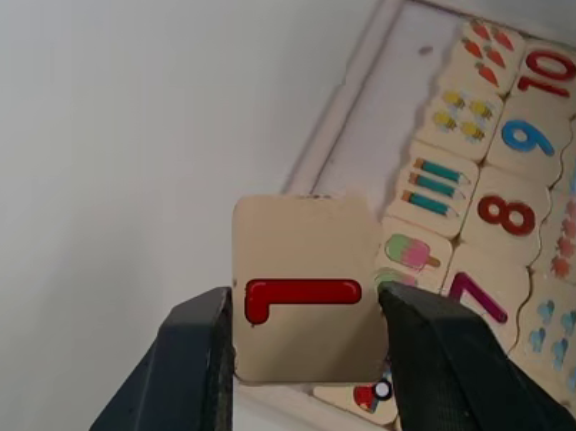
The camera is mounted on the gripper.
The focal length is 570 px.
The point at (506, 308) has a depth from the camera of 19.4 centimeters.
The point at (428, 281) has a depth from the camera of 19.7 centimeters.
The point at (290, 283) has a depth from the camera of 9.8 centimeters.
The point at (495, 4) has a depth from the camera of 26.6 centimeters.
